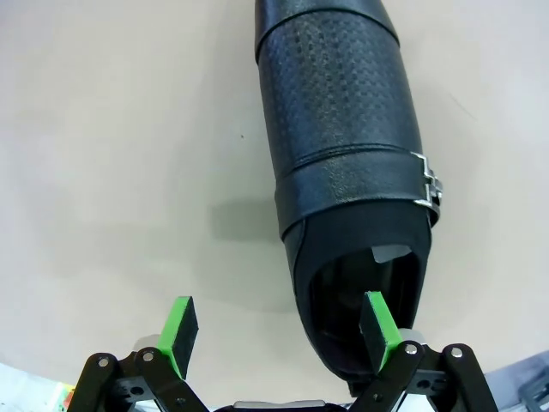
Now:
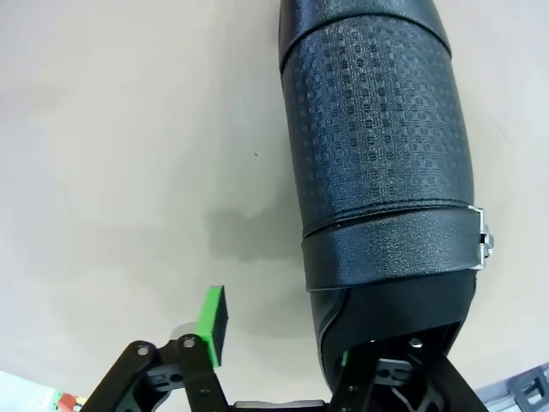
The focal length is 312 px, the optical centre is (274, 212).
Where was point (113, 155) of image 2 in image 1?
[122, 143]
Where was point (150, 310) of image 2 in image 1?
[152, 288]
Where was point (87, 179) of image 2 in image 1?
[98, 165]
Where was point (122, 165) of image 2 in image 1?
[129, 151]
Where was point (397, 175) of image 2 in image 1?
[342, 126]
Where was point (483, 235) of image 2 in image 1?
[429, 179]
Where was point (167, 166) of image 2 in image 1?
[168, 150]
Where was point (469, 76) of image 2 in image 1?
[427, 61]
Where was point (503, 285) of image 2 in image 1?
[487, 261]
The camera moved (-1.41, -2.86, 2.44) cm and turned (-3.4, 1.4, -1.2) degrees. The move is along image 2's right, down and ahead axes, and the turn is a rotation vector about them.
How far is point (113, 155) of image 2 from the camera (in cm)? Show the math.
Same point in image 1: (122, 143)
Lens distortion: too large to triangulate
Depth by eye ≈ 16.9 cm
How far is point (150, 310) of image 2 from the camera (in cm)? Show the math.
Same point in image 1: (152, 288)
Lens distortion: too large to triangulate
Depth by eye ≈ 22.3 cm
